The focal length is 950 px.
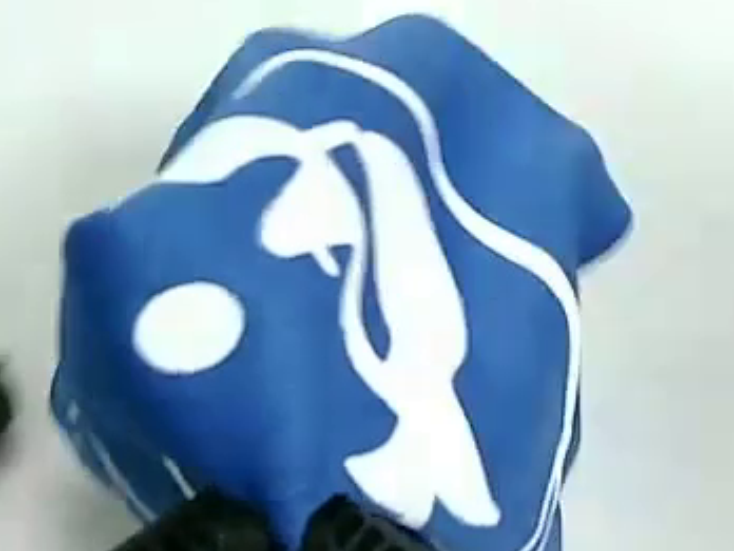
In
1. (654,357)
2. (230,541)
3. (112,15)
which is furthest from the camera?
(112,15)

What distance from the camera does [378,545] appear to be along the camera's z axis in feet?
0.376

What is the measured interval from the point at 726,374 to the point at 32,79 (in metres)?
0.254

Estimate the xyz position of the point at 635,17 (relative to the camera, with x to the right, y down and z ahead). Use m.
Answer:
(0.085, -0.081, 0.316)

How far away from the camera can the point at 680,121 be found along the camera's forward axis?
0.309 metres

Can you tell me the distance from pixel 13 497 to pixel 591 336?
0.201 meters

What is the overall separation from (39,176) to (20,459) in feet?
0.326

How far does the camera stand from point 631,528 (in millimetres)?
292

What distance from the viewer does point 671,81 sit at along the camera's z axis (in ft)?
1.021

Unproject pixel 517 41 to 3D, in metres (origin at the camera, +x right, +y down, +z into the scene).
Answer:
(0.049, -0.075, 0.320)

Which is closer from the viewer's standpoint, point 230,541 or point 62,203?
point 230,541

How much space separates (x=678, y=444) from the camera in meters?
0.294

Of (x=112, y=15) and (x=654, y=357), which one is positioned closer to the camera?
(x=654, y=357)

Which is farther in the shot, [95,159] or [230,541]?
[95,159]

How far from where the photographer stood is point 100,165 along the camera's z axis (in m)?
0.334

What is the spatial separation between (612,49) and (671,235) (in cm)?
6.2

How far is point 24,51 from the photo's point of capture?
345 millimetres

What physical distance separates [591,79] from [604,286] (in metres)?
0.067

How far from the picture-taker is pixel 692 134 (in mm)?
308

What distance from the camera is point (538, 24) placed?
0.320 metres

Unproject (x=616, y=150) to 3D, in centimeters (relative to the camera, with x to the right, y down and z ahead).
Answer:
(7.9, -3.9, 31.0)

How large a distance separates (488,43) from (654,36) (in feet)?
0.170

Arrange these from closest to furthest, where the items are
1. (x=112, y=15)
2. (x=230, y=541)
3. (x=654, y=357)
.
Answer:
1. (x=230, y=541)
2. (x=654, y=357)
3. (x=112, y=15)
